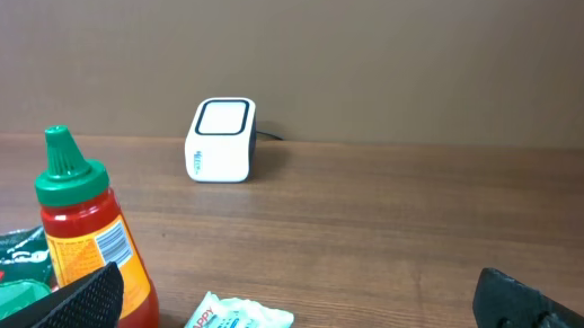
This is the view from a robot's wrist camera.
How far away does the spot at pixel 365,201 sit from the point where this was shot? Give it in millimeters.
468mm or so.

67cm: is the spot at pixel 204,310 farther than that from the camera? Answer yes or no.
No.

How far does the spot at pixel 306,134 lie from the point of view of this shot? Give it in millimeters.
Its depth is about 636mm.

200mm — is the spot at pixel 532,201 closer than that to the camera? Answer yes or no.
No.

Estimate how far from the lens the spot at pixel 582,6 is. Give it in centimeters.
Roughly 48.9cm from the viewpoint.

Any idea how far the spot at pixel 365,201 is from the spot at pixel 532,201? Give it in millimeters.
Roughly 212mm.

